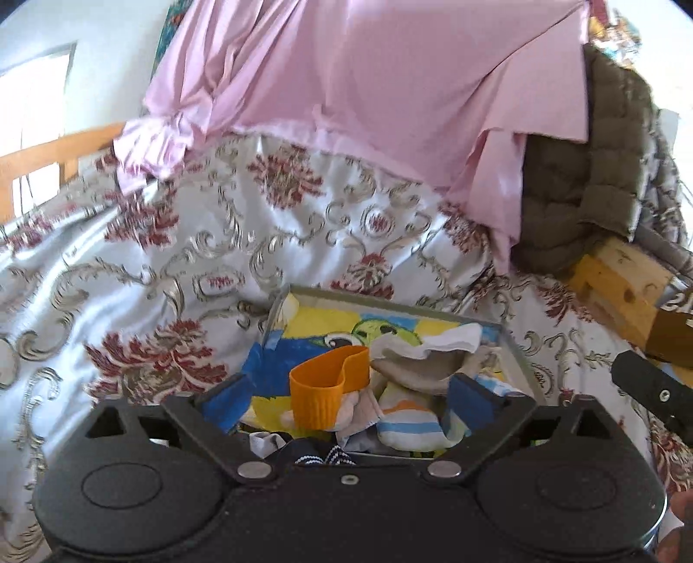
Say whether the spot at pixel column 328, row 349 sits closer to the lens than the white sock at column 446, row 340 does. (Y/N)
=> N
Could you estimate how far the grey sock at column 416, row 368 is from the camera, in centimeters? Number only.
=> 30.5
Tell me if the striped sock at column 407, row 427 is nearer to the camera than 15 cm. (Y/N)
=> N
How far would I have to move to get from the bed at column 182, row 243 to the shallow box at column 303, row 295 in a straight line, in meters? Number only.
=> 0.203
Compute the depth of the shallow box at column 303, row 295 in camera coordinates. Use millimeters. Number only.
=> 463
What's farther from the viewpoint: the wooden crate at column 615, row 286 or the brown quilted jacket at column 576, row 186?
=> brown quilted jacket
